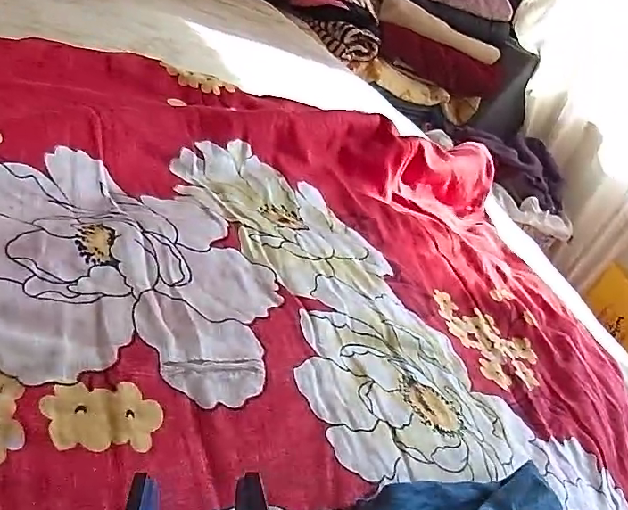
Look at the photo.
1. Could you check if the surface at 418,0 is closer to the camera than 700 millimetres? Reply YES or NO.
NO
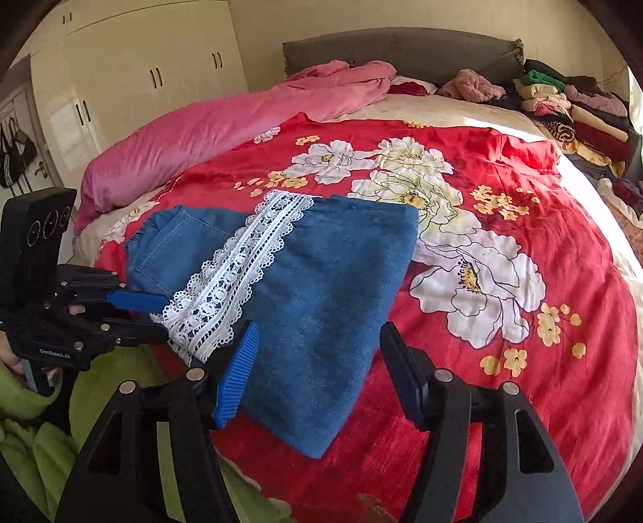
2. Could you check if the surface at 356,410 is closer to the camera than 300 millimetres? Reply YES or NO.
YES
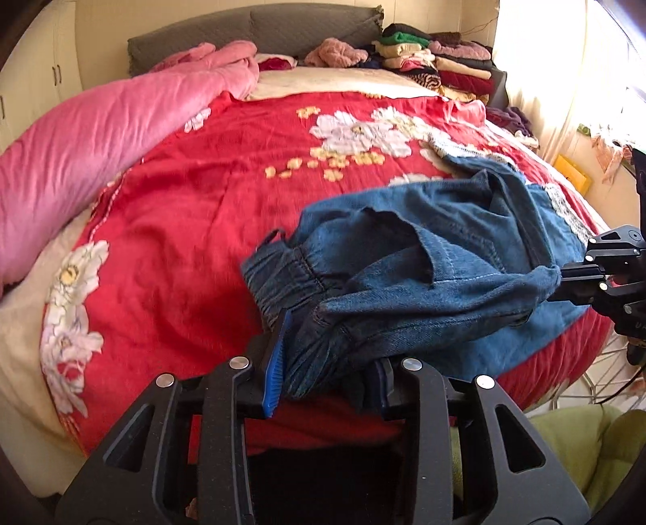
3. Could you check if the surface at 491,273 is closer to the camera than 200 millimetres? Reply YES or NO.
YES
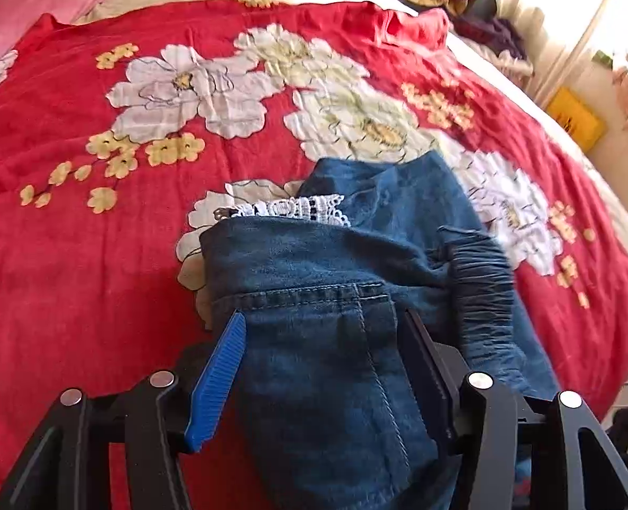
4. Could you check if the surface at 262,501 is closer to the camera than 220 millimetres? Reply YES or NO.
YES
